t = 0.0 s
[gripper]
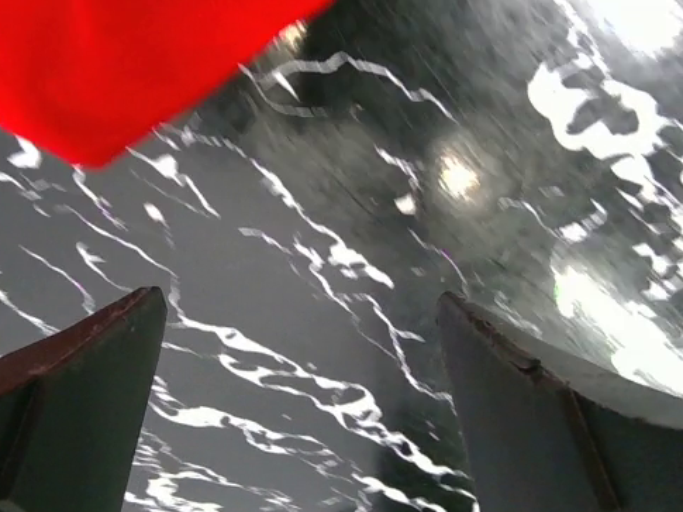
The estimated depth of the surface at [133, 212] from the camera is 196 mm.
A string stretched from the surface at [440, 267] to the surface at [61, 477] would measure 145 mm.
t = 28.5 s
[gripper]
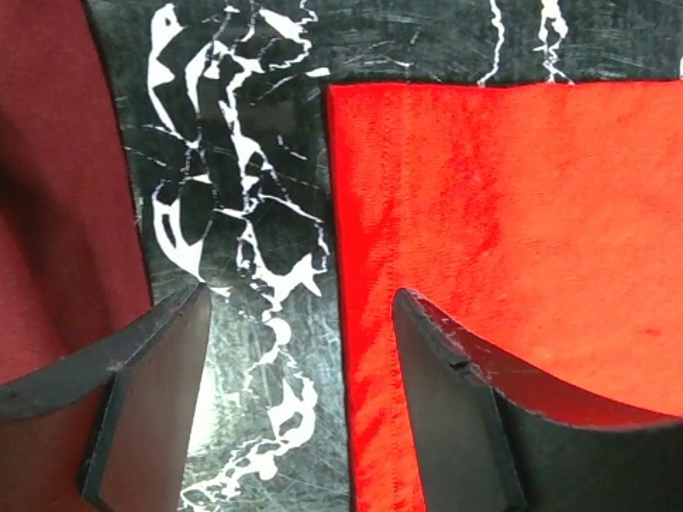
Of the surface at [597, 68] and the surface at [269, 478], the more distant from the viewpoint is the surface at [269, 478].
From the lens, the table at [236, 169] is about 163 mm away.
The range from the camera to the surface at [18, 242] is 143 mm.
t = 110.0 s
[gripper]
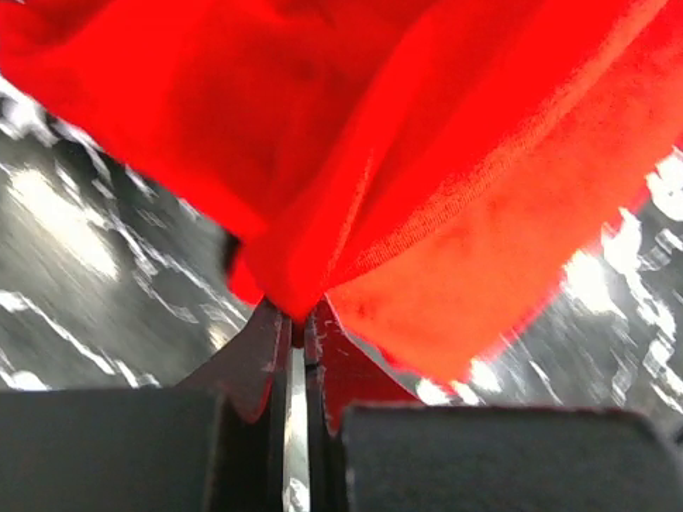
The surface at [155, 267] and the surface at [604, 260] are 241 mm apart.
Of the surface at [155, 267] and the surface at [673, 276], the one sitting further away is the surface at [673, 276].
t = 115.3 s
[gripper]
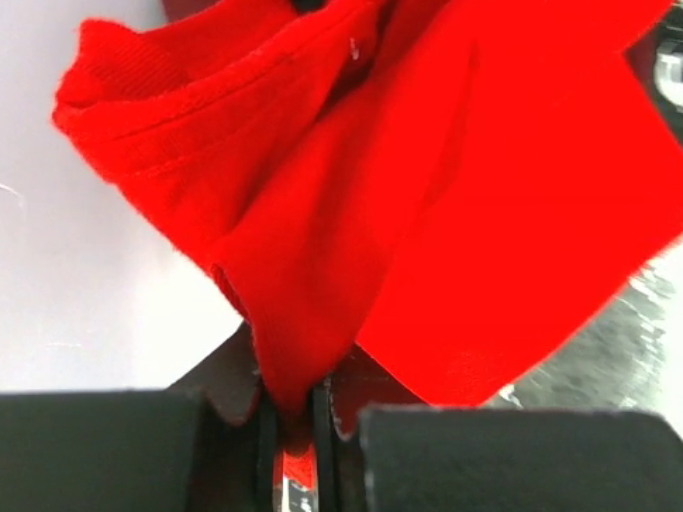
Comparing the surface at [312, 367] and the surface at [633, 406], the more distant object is the surface at [633, 406].
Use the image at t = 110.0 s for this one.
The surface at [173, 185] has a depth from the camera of 190 mm.
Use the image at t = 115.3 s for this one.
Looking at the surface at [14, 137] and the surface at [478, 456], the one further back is the surface at [14, 137].
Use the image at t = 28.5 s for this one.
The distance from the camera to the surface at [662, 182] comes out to 189 mm.
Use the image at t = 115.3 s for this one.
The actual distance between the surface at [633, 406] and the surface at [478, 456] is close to 325 mm.
